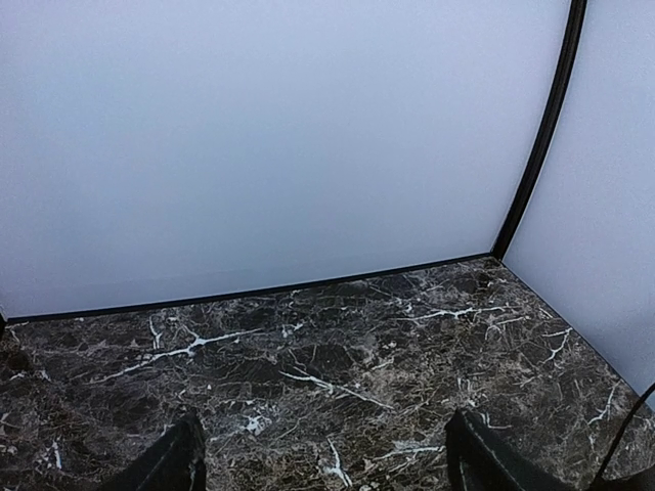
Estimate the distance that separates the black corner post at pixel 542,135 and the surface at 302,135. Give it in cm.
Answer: 62.8 centimetres.
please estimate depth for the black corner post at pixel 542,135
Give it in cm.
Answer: 72.4 centimetres.
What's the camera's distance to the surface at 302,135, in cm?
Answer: 52.0 centimetres.
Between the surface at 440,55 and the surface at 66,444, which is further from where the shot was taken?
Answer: The surface at 440,55.
